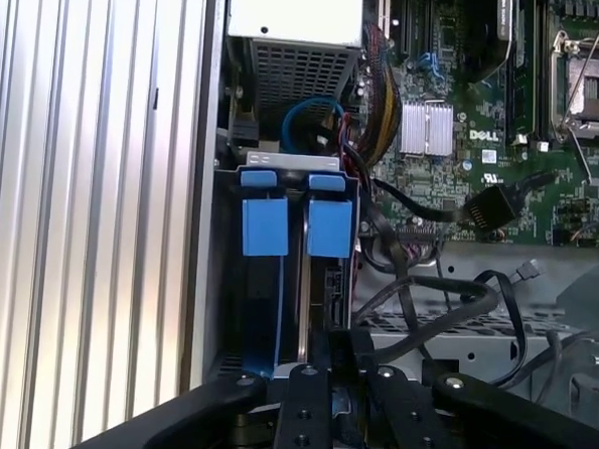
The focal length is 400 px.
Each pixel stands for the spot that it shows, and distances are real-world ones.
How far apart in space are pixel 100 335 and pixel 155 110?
0.643 feet

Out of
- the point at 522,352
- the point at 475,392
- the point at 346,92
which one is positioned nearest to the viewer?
the point at 475,392

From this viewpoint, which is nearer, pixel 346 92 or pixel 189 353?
pixel 189 353

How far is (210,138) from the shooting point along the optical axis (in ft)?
0.568

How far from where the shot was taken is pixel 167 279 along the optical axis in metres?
0.338

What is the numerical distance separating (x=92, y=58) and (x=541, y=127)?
15.36 inches

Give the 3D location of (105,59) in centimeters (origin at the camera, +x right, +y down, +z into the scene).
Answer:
(-16.7, -14.2, 34.2)

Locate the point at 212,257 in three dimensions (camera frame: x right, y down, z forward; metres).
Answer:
(-0.042, 0.016, 0.193)

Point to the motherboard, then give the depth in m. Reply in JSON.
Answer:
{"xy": [468, 79], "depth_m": 0.322}

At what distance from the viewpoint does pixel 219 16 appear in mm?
176

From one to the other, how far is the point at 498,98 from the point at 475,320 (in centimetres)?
19.2

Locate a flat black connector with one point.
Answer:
(486, 206)

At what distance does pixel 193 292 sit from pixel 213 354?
86mm

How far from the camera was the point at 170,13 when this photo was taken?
0.350 meters

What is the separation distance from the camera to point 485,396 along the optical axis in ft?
0.320

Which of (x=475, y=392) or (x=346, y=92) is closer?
(x=475, y=392)

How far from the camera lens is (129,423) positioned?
89mm

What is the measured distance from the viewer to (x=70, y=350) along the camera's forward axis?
32.7 cm

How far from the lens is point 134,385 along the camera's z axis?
33.1 centimetres
